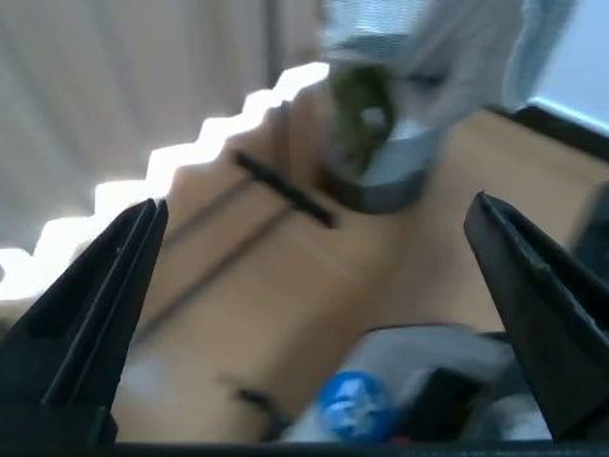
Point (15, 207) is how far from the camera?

Roughly 92.4 centimetres.

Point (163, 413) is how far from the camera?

Roughly 82.9 centimetres.

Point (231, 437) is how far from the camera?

Roughly 80.5 centimetres.

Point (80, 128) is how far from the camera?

Roughly 95.8 centimetres.

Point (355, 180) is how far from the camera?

Roughly 103.2 centimetres.

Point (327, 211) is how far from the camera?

Roughly 111.9 centimetres.

